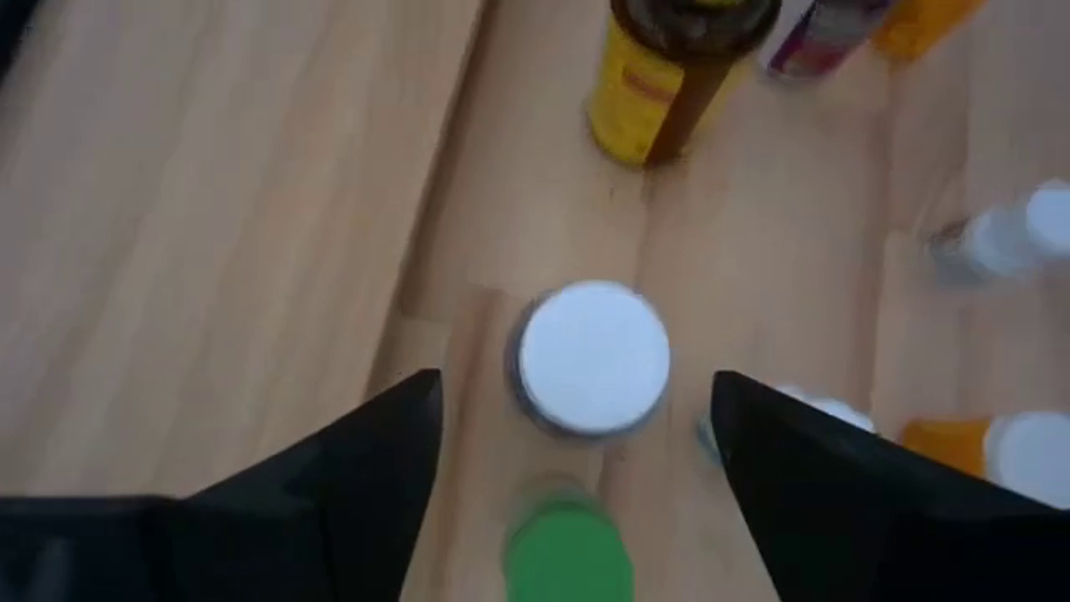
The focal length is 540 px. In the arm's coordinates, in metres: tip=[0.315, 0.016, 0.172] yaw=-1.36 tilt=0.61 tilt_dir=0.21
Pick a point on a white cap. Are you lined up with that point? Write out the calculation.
White cap: at (592, 353)
Going straight down, the gripper lands at: (570, 418)
Offset right in the image ≈ 0.008 m
Offset up in the image ≈ 0.021 m
Image right, in the arm's axes = (cos(yaw), sin(yaw)) = (cos(-1.36), sin(-1.36)) = (0.209, -0.978)
Image up, in the arm's axes = (-sin(yaw), cos(yaw)) = (0.978, 0.209)
Move = offset right × image right + offset up × image up = 0.008 × (0.209, -0.978) + 0.021 × (0.978, 0.209) = (0.022, -0.003) m
Goal = tip + move = (0.315, 0.016) + (0.022, -0.003) = (0.337, 0.013) m
Length of the move = √(0.022² + (-0.003)²) = 0.022 m
Lined up (within 0.02 m)? 0.022 ≥ 0.02, so no
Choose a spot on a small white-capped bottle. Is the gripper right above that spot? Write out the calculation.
Small white-capped bottle: at (997, 244)
Going straight down, the gripper lands at: (570, 418)
Offset right in the image ≈ 0.218 m
Offset up in the image ≈ 0.088 m
Image right, in the arm's axes = (cos(yaw), sin(yaw)) = (cos(-1.36), sin(-1.36)) = (0.209, -0.978)
Image up, in the arm's axes = (-sin(yaw), cos(yaw)) = (0.978, 0.209)
Move = offset right × image right + offset up × image up = 0.218 × (0.209, -0.978) + 0.088 × (0.978, 0.209) = (0.132, -0.195) m
Goal = tip + move = (0.315, 0.016) + (0.132, -0.195) = (0.447, -0.179) m
Length of the move = √(0.132² + (-0.195)²) = 0.235 m
Lined up (within 0.02 m)? 0.235 ≥ 0.02, so no
